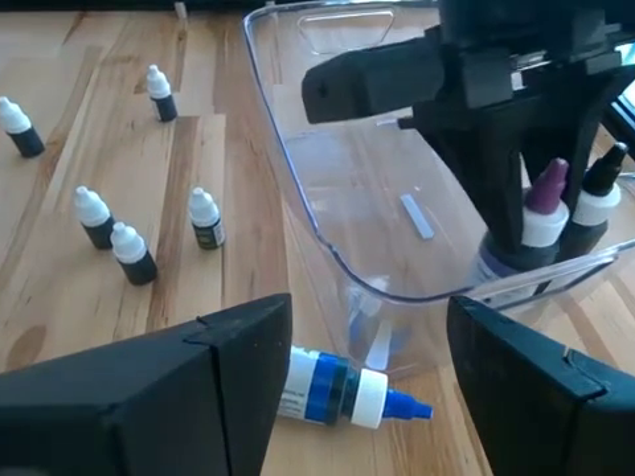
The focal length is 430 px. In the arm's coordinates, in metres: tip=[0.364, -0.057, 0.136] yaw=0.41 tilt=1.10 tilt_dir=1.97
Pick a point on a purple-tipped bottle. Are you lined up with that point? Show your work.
Purple-tipped bottle: pixel (499, 263)
Going straight down, the gripper lands at: (348, 470)
Offset right in the picture ≈ 0.075 m
Offset up in the picture ≈ 0.080 m
Picture right, in the arm's axes = (cos(yaw), sin(yaw)) = (cos(0.41), sin(0.41)) = (0.917, 0.399)
Picture up, in the arm's axes = (-sin(yaw), cos(yaw)) = (-0.399, 0.917)
Move = offset right × picture right + offset up × picture up = 0.075 × (0.917, 0.399) + 0.080 × (-0.399, 0.917) = (0.037, 0.103) m
New position = tip + move = (0.364, -0.057) + (0.037, 0.103) = (0.401, 0.046) m
Length of the move = √(0.037² + 0.103²) = 0.109 m
Lined up (within 0.02 m)? 0.109 ≥ 0.02, so no
